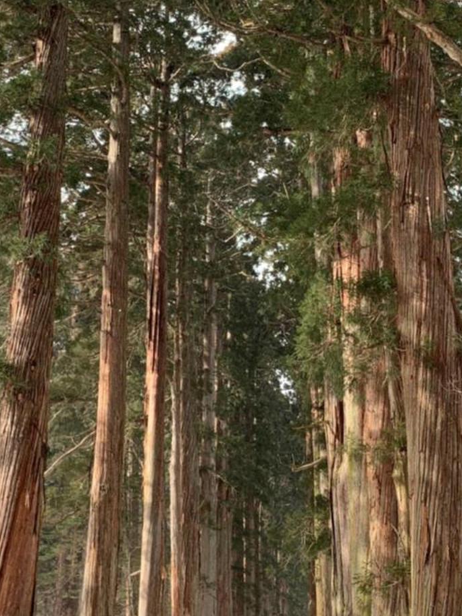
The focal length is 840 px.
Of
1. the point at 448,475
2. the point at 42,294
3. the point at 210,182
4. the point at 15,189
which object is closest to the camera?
the point at 448,475

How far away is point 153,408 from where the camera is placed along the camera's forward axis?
19.3 meters

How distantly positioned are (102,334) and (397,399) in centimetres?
614

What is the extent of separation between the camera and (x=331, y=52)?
11650mm

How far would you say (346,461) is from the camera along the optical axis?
14884 mm

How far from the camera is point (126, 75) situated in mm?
15664

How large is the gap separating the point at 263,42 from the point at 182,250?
37.5ft

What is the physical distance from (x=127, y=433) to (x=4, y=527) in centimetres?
1493

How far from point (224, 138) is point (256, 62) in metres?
2.40

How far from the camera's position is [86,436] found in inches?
799

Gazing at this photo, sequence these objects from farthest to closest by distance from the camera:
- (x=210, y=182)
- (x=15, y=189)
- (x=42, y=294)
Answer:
(x=210, y=182) > (x=15, y=189) > (x=42, y=294)

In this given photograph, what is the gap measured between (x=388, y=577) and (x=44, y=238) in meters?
6.49

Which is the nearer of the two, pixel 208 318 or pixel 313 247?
pixel 313 247

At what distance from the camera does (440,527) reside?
28.6 ft

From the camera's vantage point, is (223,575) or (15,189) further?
(223,575)

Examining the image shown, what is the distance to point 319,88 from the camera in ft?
34.9

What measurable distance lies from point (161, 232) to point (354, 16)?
9553 mm

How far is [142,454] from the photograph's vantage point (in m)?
26.2

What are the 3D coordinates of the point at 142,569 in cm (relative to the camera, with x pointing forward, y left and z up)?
(1965, 208, -612)

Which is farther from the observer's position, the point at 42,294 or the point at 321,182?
the point at 321,182

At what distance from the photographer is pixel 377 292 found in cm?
1078

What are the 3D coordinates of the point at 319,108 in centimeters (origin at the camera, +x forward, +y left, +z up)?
(1049, -110, 249)

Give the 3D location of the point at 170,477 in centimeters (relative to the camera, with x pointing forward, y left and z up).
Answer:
(2379, 173, -481)
